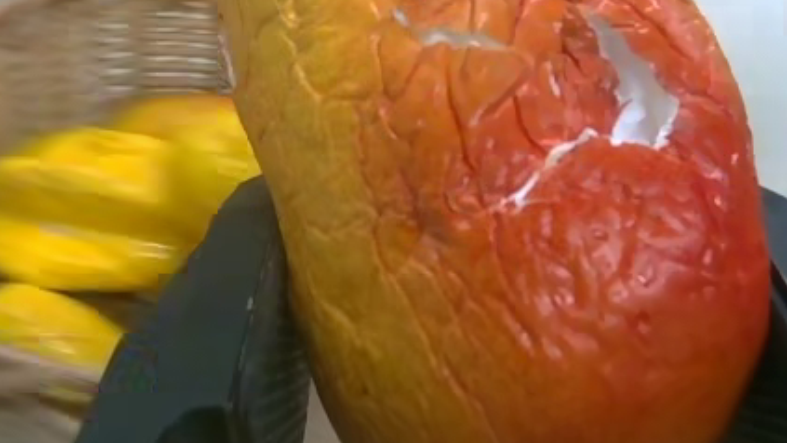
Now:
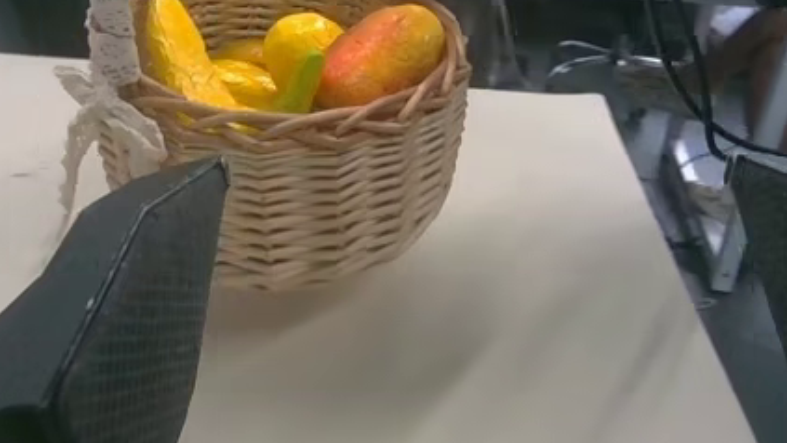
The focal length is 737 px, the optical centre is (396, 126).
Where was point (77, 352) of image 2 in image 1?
on the gripper
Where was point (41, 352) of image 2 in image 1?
on the gripper
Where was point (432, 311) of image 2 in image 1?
hidden
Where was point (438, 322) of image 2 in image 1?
hidden
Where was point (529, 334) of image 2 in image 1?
out of view
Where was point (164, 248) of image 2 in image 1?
on the gripper
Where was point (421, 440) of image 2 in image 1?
hidden
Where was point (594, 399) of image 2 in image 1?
out of view
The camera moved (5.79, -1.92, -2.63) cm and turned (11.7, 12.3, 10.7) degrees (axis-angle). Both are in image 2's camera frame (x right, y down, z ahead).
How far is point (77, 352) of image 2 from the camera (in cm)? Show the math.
Match in image 1: it moves with the camera, so can't triangulate
Estimated depth ≈ 5.9 cm
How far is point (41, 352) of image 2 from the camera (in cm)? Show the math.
Match in image 1: it moves with the camera, so can't triangulate
Estimated depth ≈ 5.9 cm
